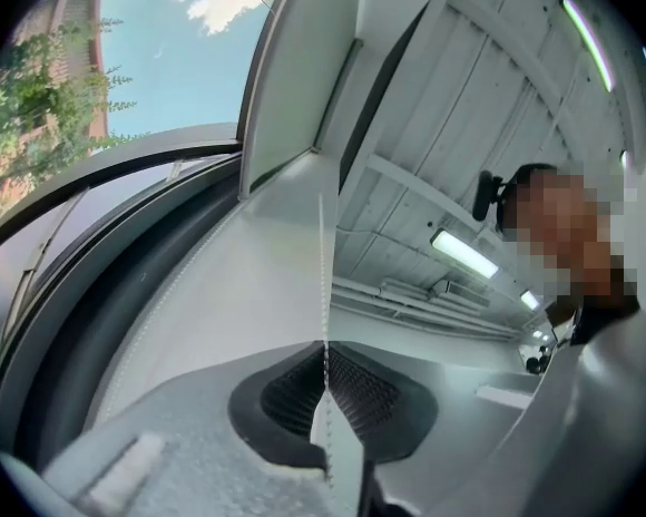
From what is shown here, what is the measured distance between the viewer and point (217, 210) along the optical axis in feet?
0.864

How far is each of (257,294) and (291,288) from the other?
1.93 inches

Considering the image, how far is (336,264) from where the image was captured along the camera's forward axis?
6.737 feet

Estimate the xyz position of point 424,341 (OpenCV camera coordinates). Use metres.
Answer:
(1.493, 1.205, 2.091)

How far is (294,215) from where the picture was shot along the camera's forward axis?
0.379m

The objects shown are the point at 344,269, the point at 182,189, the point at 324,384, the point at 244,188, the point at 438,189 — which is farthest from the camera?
the point at 344,269

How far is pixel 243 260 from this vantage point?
0.792 feet

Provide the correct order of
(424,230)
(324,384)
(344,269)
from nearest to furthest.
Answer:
(324,384) < (424,230) < (344,269)

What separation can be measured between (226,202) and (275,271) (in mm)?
173

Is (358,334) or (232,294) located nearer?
(232,294)

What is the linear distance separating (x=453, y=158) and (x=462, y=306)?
205.7cm

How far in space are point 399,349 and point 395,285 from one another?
0.843 m

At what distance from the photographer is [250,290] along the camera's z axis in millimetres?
212

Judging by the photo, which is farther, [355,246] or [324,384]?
[355,246]

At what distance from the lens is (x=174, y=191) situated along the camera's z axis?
179 millimetres

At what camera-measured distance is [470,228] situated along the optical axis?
4.918 feet

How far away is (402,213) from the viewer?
60.52 inches

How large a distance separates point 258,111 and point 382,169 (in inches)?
46.37

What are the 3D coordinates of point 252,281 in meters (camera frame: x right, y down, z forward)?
(-0.099, 0.032, 0.223)

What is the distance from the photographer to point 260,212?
34.5 centimetres

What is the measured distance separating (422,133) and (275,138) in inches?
52.17

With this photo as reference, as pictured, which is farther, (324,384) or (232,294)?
(232,294)

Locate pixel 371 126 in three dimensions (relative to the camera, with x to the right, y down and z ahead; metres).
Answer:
(0.326, -0.887, 0.945)
